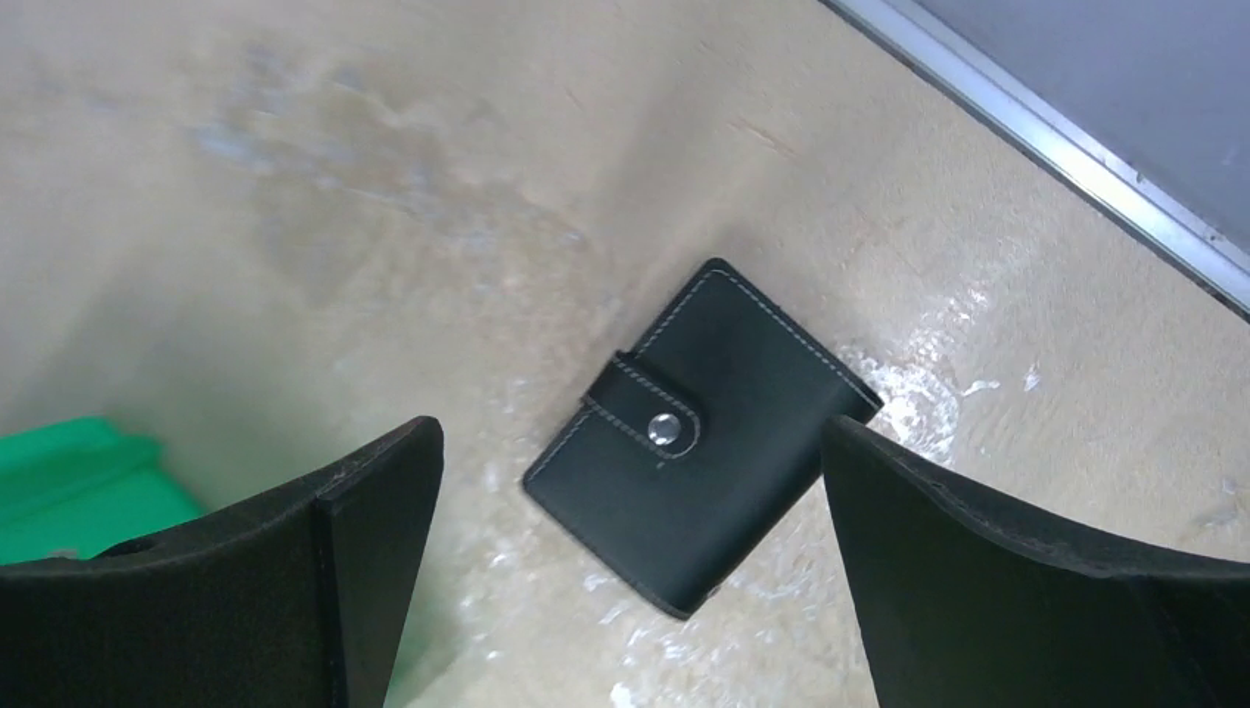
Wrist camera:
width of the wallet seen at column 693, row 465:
0.103 meters.
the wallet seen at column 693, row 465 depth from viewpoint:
0.212 meters.
